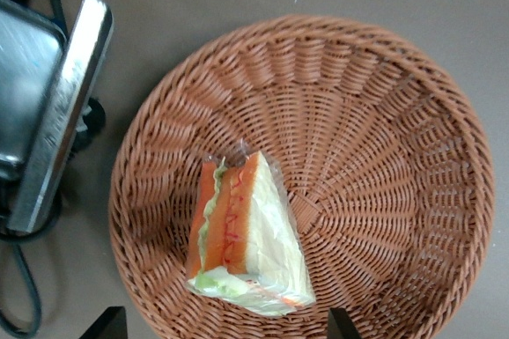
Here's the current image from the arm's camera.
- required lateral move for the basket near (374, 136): Right
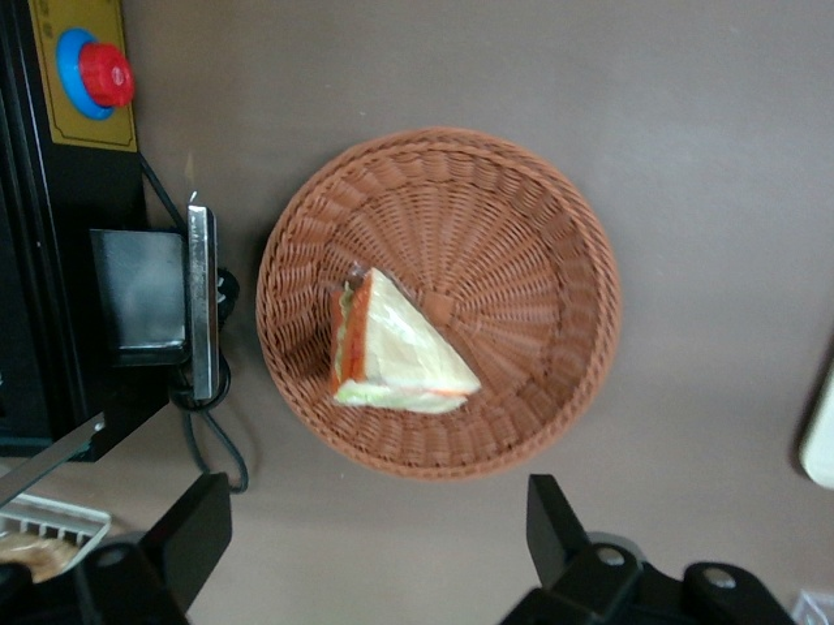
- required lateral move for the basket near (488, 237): Right
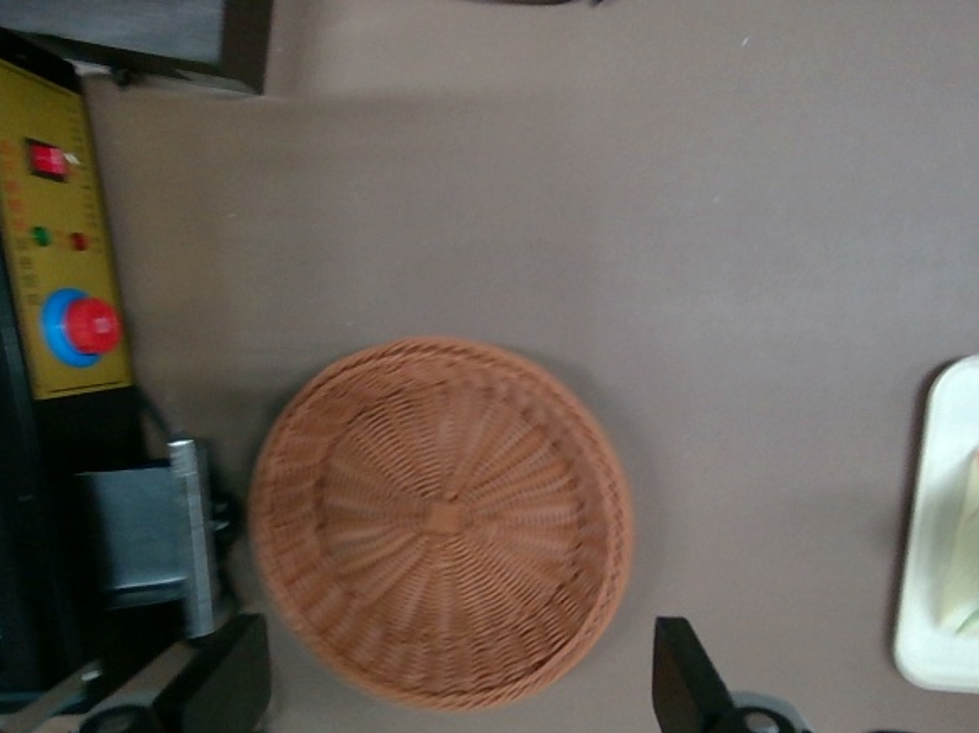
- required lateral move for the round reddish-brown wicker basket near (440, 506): Left
